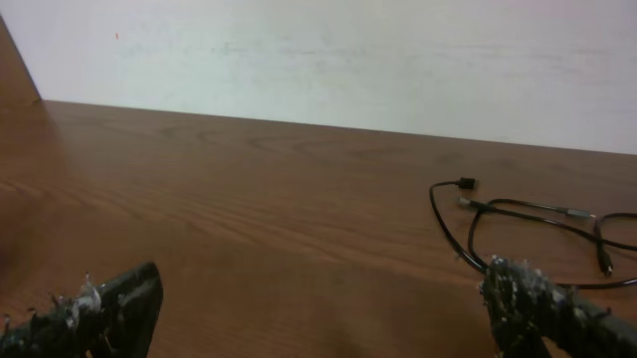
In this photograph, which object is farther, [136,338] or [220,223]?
[220,223]

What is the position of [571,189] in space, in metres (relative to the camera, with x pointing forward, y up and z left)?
(0.414, -0.015, -0.332)

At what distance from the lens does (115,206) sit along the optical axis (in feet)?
1.397

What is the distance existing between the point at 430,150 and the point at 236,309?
38.1 centimetres

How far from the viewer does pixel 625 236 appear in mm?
339

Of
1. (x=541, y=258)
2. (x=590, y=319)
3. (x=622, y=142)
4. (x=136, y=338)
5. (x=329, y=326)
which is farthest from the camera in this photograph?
(x=622, y=142)

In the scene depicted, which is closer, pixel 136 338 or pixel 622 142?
pixel 136 338

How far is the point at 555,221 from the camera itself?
1.191 ft

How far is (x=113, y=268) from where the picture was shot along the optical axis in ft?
1.087

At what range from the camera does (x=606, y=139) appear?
1.554 feet

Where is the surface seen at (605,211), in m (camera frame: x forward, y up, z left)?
(0.375, -0.040, -0.340)

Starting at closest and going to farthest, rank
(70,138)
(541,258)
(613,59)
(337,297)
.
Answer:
(337,297) → (541,258) → (613,59) → (70,138)

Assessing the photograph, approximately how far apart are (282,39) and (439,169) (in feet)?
1.123

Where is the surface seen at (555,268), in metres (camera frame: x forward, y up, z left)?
(0.308, -0.087, -0.231)

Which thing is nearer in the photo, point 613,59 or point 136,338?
point 136,338

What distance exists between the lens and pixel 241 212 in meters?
0.405

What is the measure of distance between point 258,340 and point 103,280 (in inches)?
6.98

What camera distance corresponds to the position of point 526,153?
0.496m

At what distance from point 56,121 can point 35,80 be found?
24.2 cm

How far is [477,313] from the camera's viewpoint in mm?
271

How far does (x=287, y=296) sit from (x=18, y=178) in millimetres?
503

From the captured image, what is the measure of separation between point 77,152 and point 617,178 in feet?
2.787

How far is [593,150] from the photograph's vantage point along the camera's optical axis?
0.488m
